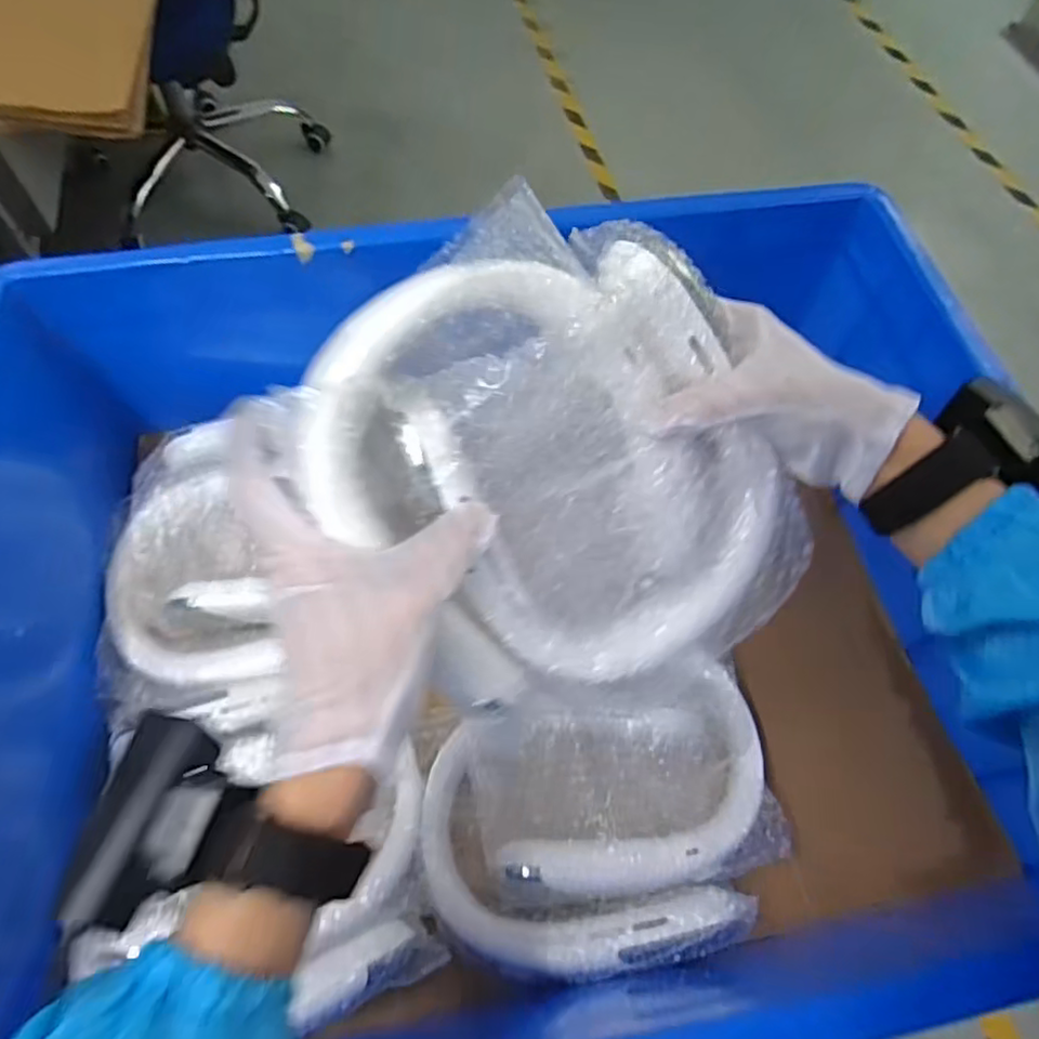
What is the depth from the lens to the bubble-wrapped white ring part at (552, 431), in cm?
32.6
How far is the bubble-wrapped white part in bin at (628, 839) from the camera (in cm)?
49.4
